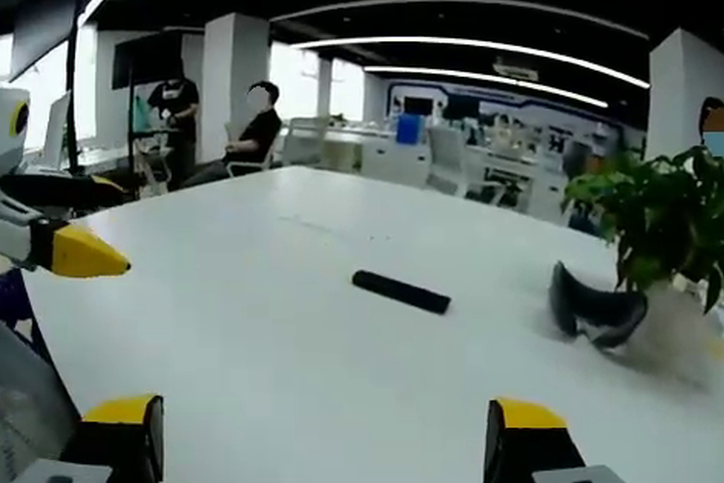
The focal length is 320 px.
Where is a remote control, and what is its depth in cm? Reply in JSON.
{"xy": [401, 293], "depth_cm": 44.9}
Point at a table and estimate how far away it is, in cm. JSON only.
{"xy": [289, 419], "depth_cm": 25.4}
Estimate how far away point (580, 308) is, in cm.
35.8
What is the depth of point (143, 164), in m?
2.02
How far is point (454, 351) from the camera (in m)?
0.34
